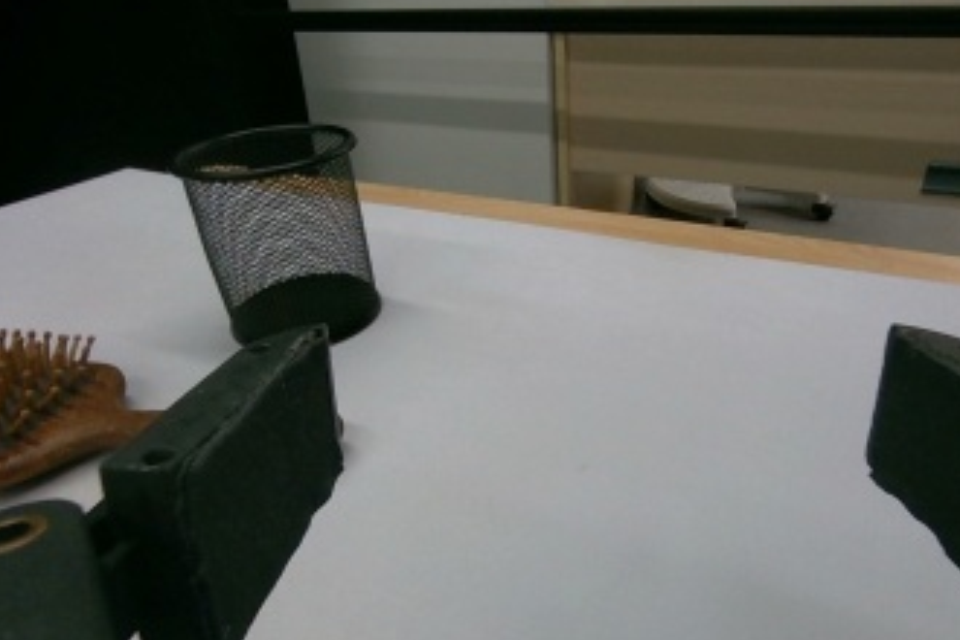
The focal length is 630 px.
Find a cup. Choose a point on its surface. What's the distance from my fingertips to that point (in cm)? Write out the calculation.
Where the fingertips would meet: pixel (595, 362), depth: about 11.2 cm
Cup: pixel (266, 176), depth: about 28.5 cm
Forward = object depth - fingertip depth = 28.5 - 11.2 = 17.3 cm
Right of the fingertips: about -13.5 cm
Down from the fingertips: about -7.1 cm
Total distance = sqrt(forward^2 + right^2 + down^2) = sqrt(17.3^2 + (-13.5)^2 + (-7.1)^2) = 23.1 cm
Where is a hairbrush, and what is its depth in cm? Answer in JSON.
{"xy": [30, 411], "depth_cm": 26.0}
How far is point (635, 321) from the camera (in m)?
0.349
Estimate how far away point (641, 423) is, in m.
0.273
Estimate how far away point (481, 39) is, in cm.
148.6
